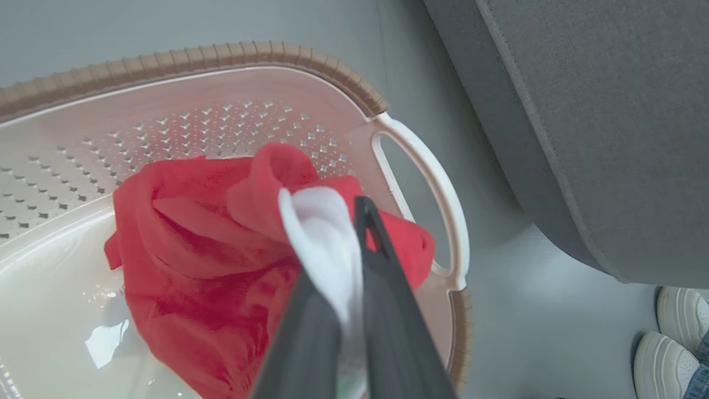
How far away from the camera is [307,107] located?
0.692 feet

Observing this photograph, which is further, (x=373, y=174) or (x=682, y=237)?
(x=682, y=237)

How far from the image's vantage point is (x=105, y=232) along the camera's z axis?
0.252 meters

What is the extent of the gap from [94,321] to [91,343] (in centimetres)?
1.6

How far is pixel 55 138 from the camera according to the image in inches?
6.59

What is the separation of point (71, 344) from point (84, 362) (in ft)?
0.050

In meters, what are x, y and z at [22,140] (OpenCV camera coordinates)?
(-0.157, -0.028, 0.156)

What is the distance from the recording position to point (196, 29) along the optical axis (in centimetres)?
31.1

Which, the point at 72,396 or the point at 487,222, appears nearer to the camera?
the point at 72,396

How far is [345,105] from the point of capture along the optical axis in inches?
7.82

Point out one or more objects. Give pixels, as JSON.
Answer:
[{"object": "red garment", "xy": [207, 256]}]

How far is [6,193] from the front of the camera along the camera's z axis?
0.187 meters

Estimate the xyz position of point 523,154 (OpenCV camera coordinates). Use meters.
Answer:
(0.168, -0.045, 0.333)

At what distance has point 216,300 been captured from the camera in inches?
8.86

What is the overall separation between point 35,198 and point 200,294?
117 mm

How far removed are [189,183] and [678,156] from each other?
335 mm

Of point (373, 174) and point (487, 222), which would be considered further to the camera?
point (487, 222)

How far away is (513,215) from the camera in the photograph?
0.453 meters
